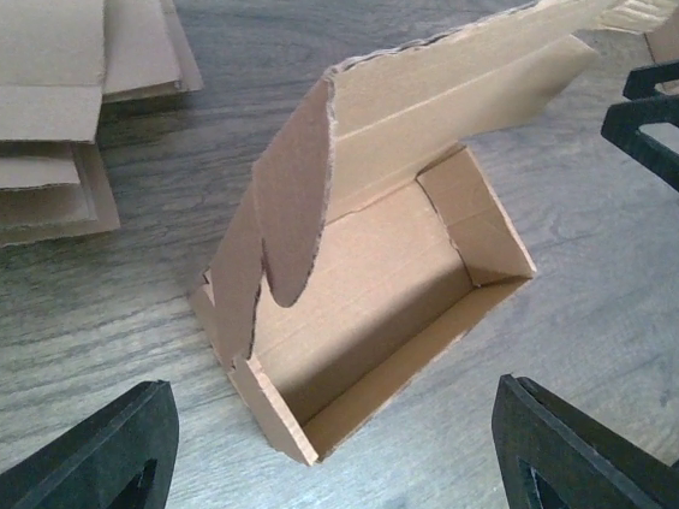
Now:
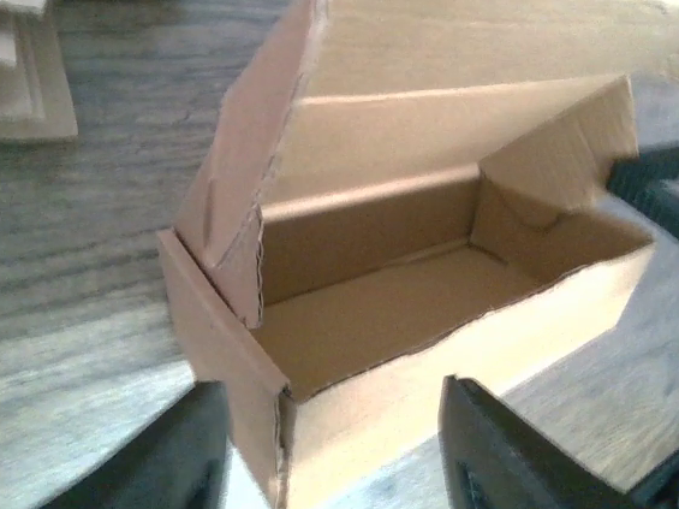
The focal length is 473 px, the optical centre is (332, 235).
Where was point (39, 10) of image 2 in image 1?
[91, 141]
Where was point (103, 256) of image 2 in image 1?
[144, 322]
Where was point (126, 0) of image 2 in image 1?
[149, 115]
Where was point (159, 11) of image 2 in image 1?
[175, 120]
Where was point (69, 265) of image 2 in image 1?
[118, 331]
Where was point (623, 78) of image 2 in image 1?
moved
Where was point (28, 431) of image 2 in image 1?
hidden
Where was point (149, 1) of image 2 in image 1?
[167, 113]
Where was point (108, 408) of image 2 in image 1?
hidden
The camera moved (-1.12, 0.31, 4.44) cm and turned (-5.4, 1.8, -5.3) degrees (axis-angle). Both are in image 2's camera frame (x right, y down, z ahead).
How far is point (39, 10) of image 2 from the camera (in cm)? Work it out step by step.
In image 1: (91, 141)
Lens distortion: small
Without the rotation = (91, 141) rotated by (5.4, -1.8, 5.3) degrees = (78, 68)
Parallax in y = 68 - 10 = 58 px
Pixels from centre = 68 - 235 = -167 px
Depth = (focal length * move down - pixels from centre * move ahead) / parallax = (473 * 0.31 - (-167) * 4.44) / 58 = (146.63 - (-741.48)) / 58 = 888.11 / 58 = 15.3 cm
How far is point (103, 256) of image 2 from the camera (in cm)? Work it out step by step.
In image 1: (144, 322)
Lens distortion: small
Without the rotation = (144, 322) rotated by (5.4, -1.8, 5.3) degrees = (124, 259)
Parallax in x = 124 - 103 = 21 px
Pixels from centre = 124 - 332 = -208 px
Depth = (focal length * move right - pixels from centre * move ahead) / parallax = (473 * (-1.12) - (-208) * 4.44) / 21 = (-529.76 - (-923.52)) / 21 = 393.76 / 21 = 18.8 cm
